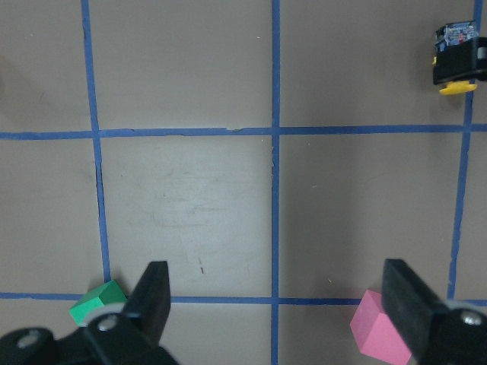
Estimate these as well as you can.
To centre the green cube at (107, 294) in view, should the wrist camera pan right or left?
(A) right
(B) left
B
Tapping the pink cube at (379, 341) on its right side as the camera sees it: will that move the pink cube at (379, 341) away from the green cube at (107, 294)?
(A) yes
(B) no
B
